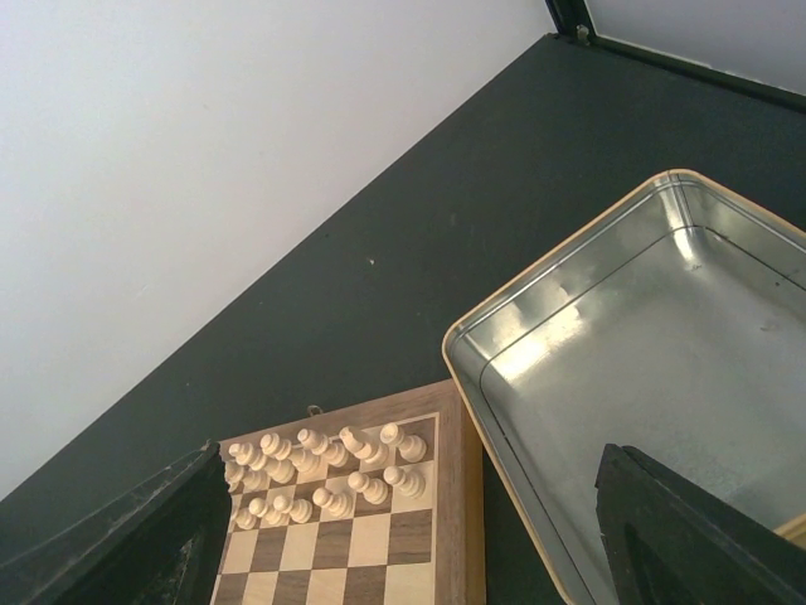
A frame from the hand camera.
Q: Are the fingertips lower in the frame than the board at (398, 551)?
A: no
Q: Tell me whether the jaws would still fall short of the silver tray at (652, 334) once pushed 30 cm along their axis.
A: no
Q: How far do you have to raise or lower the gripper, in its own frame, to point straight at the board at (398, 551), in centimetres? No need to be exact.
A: 19 cm down
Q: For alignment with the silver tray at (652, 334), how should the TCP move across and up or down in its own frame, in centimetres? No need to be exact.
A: 15 cm to the right, then 8 cm down
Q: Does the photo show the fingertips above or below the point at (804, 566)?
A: above
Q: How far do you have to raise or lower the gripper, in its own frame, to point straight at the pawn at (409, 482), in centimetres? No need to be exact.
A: 16 cm down
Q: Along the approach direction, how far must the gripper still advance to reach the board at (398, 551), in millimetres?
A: approximately 125 mm
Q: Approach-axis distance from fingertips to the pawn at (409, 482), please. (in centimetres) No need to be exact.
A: approximately 15 cm
